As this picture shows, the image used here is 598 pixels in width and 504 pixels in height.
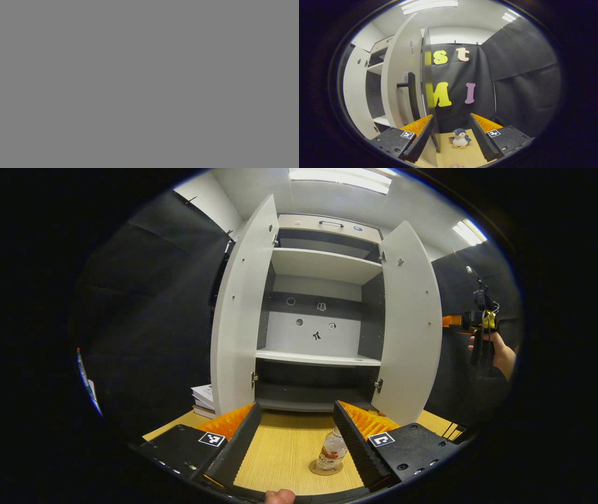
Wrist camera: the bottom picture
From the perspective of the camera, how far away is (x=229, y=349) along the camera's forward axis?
0.851ft

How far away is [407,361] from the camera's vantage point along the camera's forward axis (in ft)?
1.112

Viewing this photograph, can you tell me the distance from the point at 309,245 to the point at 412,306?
0.565 m

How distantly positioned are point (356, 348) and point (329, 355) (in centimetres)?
15.0

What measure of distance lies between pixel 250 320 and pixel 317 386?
0.511 m

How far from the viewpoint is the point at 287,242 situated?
0.582 meters

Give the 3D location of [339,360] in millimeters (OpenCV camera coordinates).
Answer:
(139, 83, 481)

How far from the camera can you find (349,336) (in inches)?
28.78

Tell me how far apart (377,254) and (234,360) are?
708mm

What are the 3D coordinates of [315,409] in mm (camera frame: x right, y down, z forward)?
(59, 277, 460)

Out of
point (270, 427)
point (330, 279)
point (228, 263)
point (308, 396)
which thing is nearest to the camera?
point (228, 263)

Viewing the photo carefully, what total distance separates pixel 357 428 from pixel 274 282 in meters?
0.746

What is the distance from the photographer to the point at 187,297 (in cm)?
68.2

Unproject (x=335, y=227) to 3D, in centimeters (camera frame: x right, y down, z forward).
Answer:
(16.1, -55.0, 46.4)

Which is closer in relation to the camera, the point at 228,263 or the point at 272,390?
the point at 228,263

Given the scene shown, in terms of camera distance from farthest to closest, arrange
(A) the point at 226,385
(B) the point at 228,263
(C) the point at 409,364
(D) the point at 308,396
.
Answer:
(D) the point at 308,396 → (C) the point at 409,364 → (A) the point at 226,385 → (B) the point at 228,263

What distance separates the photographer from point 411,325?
13.27 inches

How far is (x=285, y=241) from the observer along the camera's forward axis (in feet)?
1.897

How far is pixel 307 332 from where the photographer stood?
72.3cm

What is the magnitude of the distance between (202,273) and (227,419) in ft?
3.438

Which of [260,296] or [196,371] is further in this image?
[196,371]

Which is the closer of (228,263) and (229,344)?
(228,263)

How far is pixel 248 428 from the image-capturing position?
0.100 m
